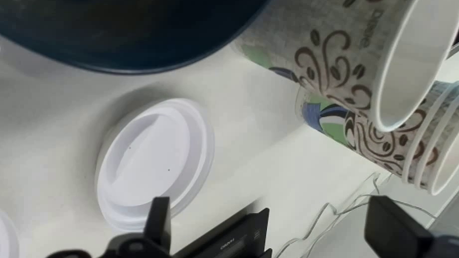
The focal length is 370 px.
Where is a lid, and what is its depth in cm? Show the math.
Location: (158, 157)
Edge pixels: (104, 216), (206, 115)
Span in the image = √((206 − 104)² + (216 − 115)²) = 144 px
Actual span ≈ 9.6 cm
Distance = focal length × actual span / span in the image = 370 × 9.6 / 144 = 24.7 cm
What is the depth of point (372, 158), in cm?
30.0
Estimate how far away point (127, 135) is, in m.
0.23
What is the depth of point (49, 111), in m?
0.19
